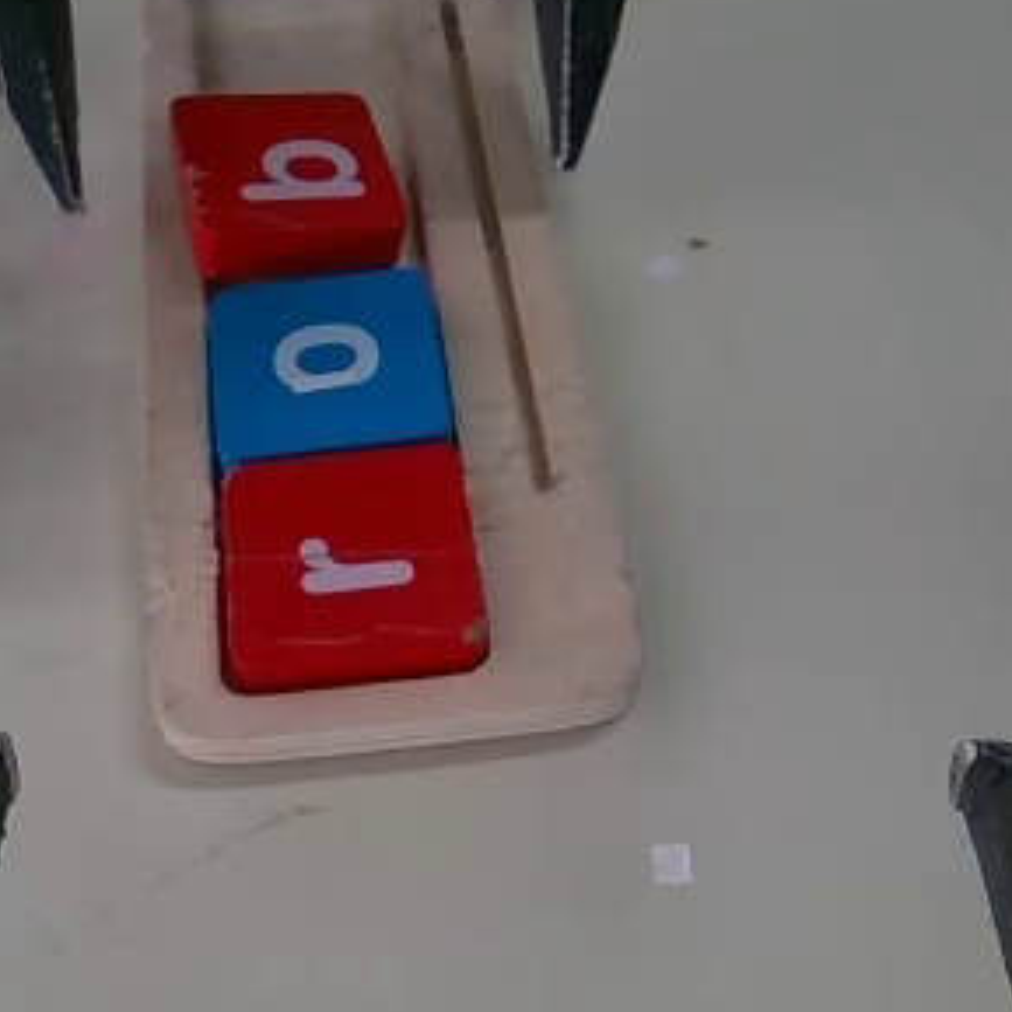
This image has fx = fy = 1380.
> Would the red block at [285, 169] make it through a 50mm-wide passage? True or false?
True.
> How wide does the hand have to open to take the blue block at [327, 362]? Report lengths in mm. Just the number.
31
